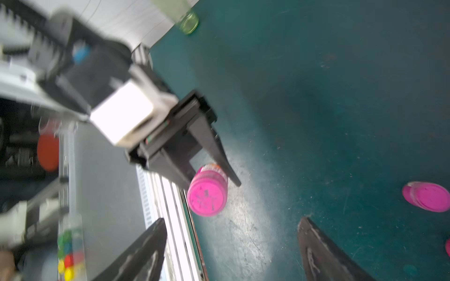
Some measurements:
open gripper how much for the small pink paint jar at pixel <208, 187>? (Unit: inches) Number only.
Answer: 1.3
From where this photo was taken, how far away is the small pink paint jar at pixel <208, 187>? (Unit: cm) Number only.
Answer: 13.0
